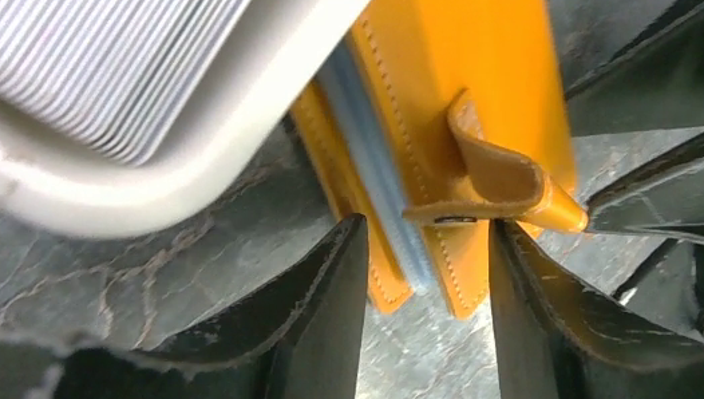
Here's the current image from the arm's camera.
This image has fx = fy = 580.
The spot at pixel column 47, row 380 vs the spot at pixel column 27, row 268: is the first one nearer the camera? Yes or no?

Yes.

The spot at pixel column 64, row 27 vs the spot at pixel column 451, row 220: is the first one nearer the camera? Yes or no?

Yes.

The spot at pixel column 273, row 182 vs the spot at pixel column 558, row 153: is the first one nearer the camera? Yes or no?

Yes.

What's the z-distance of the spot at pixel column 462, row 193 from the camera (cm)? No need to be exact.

14

